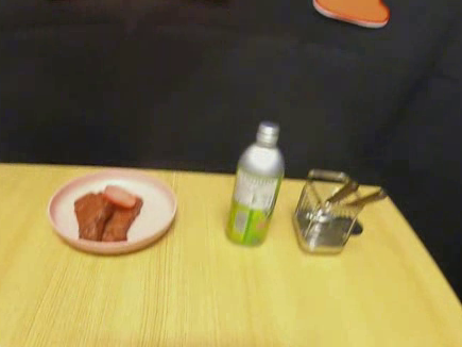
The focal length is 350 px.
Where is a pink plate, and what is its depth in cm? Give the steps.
Pixel: (142, 184)
Edges: (48, 211), (175, 211)
Size in the image = 175 - 48 = 127 px
Physical size ≈ 21.1 cm
Depth = focal length × physical size / size in the image = 350 × 21.1 / 127 = 58.1 cm
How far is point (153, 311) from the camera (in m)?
0.397
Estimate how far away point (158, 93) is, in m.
0.648
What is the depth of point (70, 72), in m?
0.629
